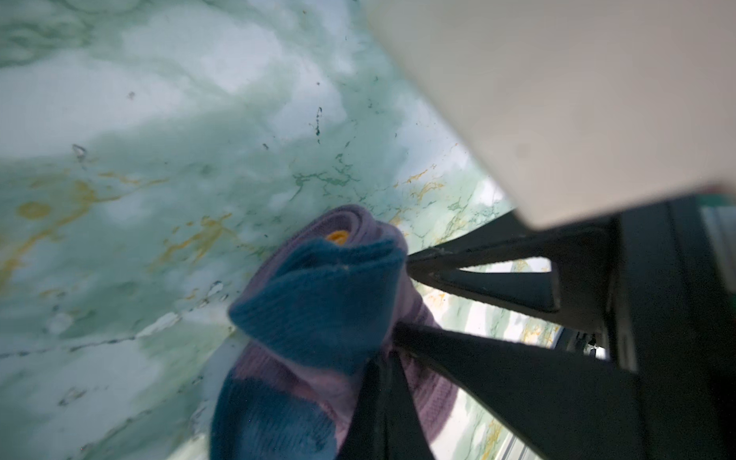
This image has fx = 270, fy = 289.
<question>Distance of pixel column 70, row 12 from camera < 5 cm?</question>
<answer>no</answer>
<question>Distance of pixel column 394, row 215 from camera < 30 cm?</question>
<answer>yes</answer>
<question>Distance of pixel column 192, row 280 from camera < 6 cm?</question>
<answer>no</answer>
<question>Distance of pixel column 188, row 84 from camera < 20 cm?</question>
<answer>yes</answer>
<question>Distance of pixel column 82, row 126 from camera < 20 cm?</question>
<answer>yes</answer>
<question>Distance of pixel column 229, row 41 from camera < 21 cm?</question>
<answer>yes</answer>
